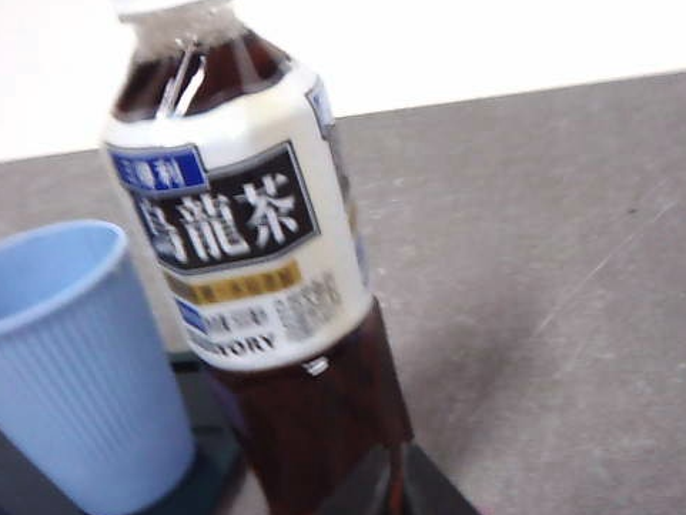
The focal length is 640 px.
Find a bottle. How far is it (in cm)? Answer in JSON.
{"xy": [224, 150], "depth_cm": 16.0}
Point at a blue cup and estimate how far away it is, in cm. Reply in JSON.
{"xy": [40, 324], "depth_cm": 21.8}
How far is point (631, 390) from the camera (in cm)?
28.7
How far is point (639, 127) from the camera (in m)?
0.527
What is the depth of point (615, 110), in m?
0.568
